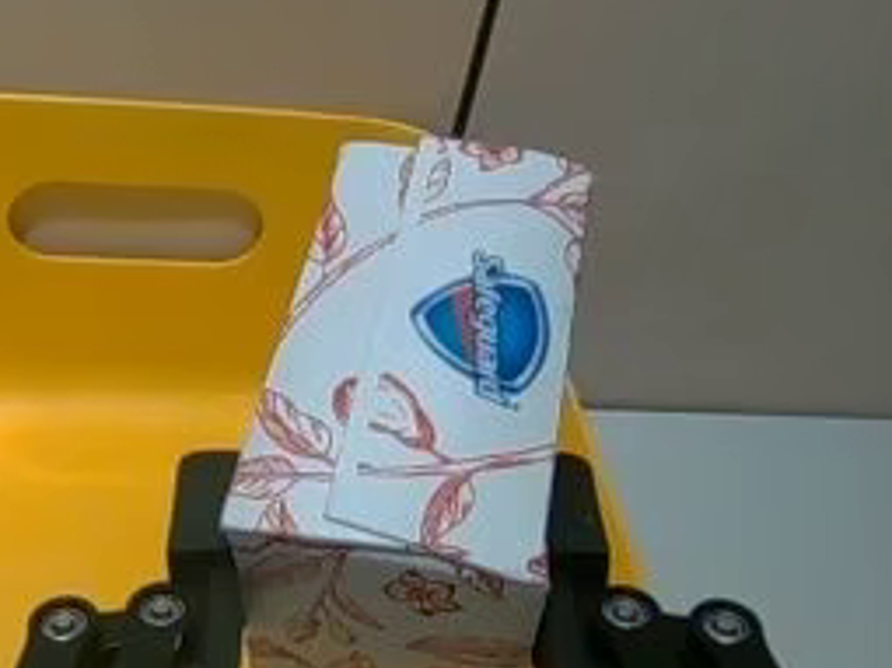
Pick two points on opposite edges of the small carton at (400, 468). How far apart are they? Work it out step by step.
Physical span ≈ 3.4 cm
Edges: (243, 451), (546, 484)
Span in pixels = sqrt((546 - 243)^2 + (484 - 451)^2) = 305 px
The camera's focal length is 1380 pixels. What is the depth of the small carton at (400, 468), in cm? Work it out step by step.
Depth = focal length * physical span / span in pixels = 1380 * 3.4 / 305 = 15.4 cm
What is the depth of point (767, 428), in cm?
52.5
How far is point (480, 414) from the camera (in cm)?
15.4
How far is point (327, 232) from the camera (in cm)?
16.7
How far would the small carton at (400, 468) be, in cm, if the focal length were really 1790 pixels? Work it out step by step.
Depth = focal length * physical span / span in pixels = 1790 * 3.4 / 305 = 20.0 cm
